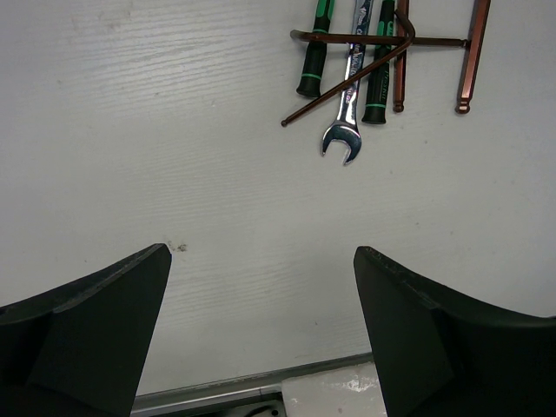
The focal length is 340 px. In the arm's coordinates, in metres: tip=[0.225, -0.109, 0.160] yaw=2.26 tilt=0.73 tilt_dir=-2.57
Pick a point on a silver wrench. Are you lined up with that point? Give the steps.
Silver wrench: pixel (342, 130)
Spot straight below the gripper: (252, 207)
Error right in the image: about 0.075 m
Error up in the image: about 0.065 m
Image right, in the arm's axes = (cos(yaw), sin(yaw)) = (cos(2.26), sin(2.26)) = (-0.636, 0.772)
Image up, in the arm's axes = (-sin(yaw), cos(yaw)) = (-0.772, -0.636)
Move = error right * image right + error up * image up = 0.075 * (-0.636, 0.772) + 0.065 * (-0.772, -0.636) = (-0.098, 0.017) m
Target = tip + move = (0.225, -0.109) + (-0.098, 0.017) = (0.127, -0.092) m
Length of the move = sqrt((-0.098)^2 + 0.017^2) = 0.099 m
Lined up (within 0.02 m)? 0.099 >= 0.02, so no
